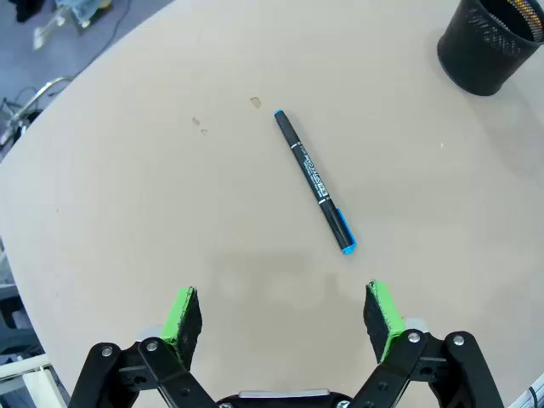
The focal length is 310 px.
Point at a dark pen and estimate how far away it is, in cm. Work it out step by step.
Position in the image: (314, 180)
Endpoints: (280, 110), (352, 252)
Apparent span = √((352 - 280)² + (252 - 110)²) = 159 px
Actual span ≈ 13.2 cm
Distance from the camera = focal length · actual span / apparent span = 310 · 13.2 / 159 = 25.7 cm
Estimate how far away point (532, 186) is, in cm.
21.9
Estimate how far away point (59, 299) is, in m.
0.277
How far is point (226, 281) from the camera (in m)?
0.252
